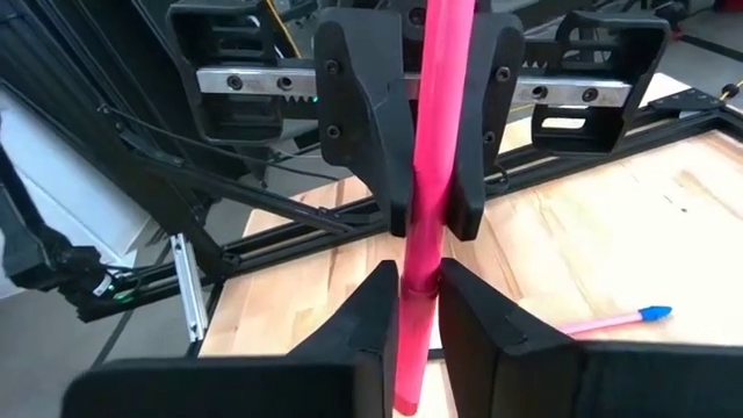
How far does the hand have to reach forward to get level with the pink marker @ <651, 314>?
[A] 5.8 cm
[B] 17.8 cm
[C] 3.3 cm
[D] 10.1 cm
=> [B] 17.8 cm
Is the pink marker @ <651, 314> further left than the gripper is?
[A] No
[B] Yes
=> [A] No
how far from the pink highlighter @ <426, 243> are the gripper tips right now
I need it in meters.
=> 0.017 m
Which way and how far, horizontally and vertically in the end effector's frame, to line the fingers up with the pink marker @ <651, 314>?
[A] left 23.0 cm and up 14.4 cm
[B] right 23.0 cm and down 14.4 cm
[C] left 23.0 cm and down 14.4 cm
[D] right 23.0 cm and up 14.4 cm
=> [B] right 23.0 cm and down 14.4 cm
